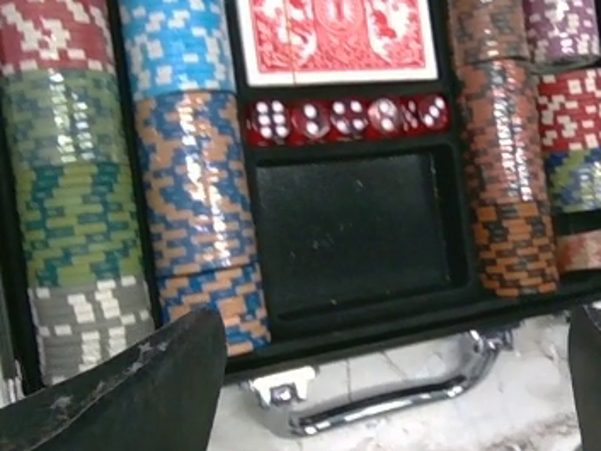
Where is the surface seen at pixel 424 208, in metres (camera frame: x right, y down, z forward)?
(0.061, -0.008, 0.357)

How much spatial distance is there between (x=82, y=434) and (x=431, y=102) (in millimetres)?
275

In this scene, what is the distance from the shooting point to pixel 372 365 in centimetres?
35.2

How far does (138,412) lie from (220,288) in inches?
7.04

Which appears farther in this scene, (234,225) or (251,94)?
(251,94)

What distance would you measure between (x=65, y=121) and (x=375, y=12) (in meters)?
0.143

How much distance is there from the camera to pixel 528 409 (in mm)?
378

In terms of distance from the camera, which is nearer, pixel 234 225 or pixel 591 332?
pixel 591 332

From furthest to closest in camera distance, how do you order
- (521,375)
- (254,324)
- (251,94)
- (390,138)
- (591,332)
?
1. (521,375)
2. (390,138)
3. (251,94)
4. (254,324)
5. (591,332)

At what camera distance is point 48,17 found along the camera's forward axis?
273mm

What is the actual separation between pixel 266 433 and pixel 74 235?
0.127m

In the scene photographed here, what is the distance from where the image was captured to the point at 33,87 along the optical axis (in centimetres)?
27.4

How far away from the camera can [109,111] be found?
28.4cm

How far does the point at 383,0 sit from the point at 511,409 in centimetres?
21.6

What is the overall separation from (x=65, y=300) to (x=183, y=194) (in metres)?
0.054

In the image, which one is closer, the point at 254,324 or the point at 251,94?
the point at 254,324

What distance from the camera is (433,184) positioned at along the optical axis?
14.14 inches

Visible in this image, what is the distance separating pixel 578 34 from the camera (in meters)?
0.342

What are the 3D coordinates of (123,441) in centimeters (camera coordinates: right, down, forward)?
(-2.3, 2.9, 10.3)

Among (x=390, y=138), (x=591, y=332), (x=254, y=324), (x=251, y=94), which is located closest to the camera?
(x=591, y=332)

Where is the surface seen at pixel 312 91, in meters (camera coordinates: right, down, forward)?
(0.006, -0.058, 0.325)

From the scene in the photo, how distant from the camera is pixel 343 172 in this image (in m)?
0.345

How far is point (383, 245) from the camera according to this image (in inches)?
13.78
